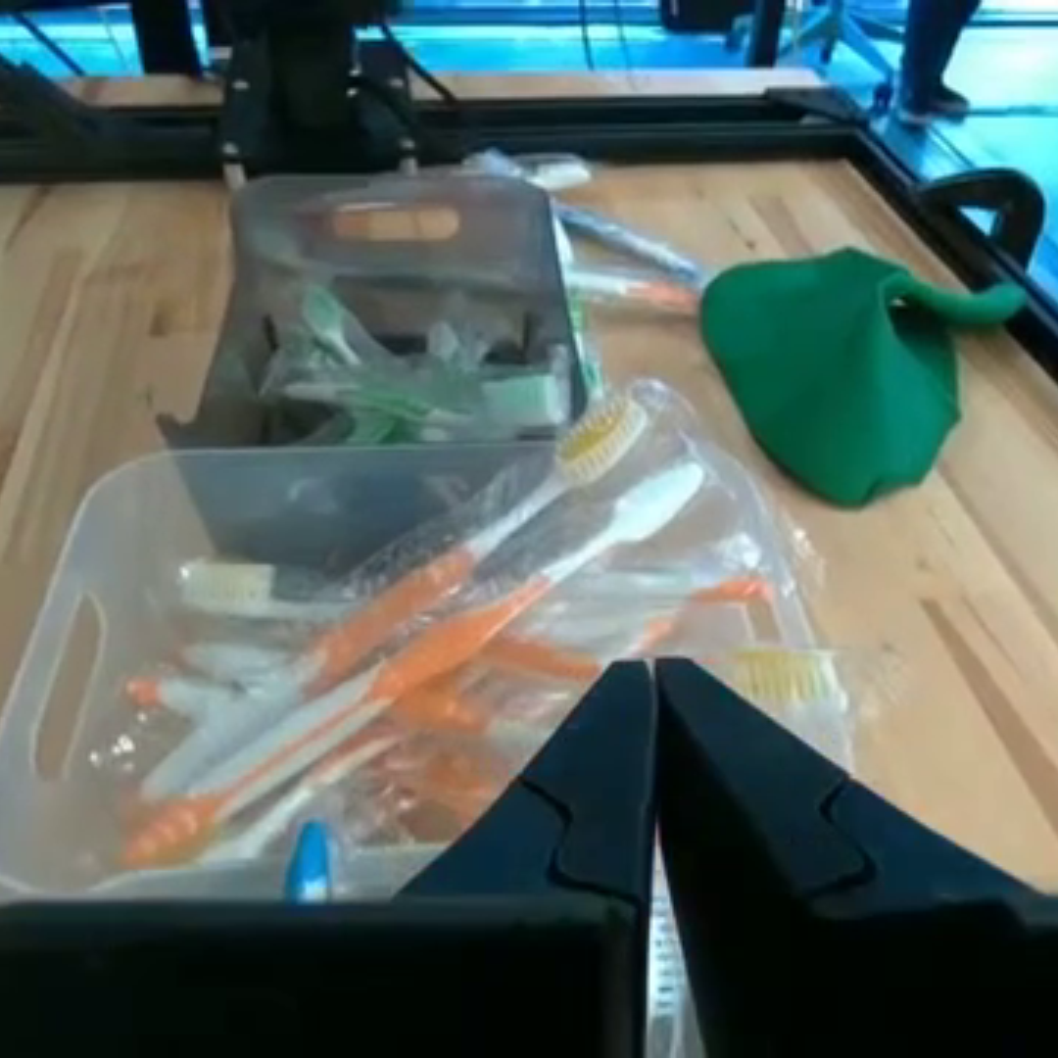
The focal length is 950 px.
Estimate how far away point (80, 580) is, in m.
0.259
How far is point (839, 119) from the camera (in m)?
0.684
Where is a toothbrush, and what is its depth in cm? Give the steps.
Pixel: (448, 645)
Edge pixels: (123, 859), (701, 470)
Span in pixels = sqrt((701 - 123)^2 + (859 - 470)^2) = 697 px
Physical span ≈ 18.8 cm
Depth = focal length * physical span / span in pixels = 950 * 18.8 / 697 = 25.6 cm
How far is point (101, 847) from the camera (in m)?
0.250
